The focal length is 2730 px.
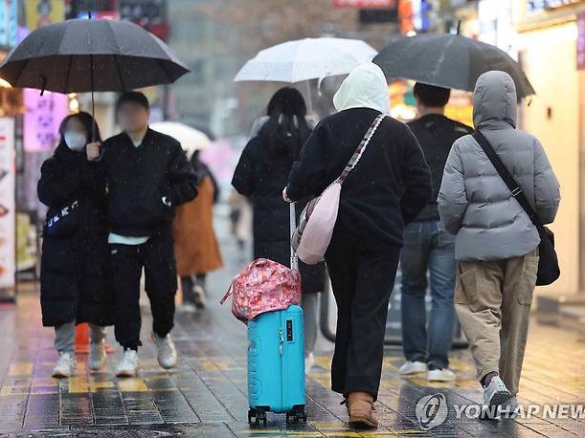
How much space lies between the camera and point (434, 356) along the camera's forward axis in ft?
61.5

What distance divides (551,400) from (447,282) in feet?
7.10

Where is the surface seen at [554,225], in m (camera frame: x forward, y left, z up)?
(30.42, -2.92, -0.07)

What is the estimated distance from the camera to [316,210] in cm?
1466

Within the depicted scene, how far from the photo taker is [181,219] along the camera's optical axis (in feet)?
104

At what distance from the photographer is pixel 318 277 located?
1914 cm

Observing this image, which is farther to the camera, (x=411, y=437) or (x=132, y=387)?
(x=132, y=387)

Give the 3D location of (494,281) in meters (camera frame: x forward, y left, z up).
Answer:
(15.85, -1.17, -0.36)

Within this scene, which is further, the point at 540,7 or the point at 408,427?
the point at 540,7

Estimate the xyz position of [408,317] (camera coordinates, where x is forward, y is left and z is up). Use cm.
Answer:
(1934, -82, -70)

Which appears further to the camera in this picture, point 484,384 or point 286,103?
point 286,103

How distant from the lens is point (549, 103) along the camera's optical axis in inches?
1217

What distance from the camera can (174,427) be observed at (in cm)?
1487

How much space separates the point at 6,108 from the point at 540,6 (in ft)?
38.5

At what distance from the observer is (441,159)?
18610mm

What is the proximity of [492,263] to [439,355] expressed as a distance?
9.93 feet

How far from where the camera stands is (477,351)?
1552 cm

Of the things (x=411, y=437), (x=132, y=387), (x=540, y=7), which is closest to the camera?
(x=411, y=437)

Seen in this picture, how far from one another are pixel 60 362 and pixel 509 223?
189 inches

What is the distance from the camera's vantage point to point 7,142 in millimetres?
32154

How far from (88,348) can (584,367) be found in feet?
14.4

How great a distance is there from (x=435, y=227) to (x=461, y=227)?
2.78 m

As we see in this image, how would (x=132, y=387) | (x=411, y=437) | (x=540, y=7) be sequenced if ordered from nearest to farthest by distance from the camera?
(x=411, y=437) → (x=132, y=387) → (x=540, y=7)
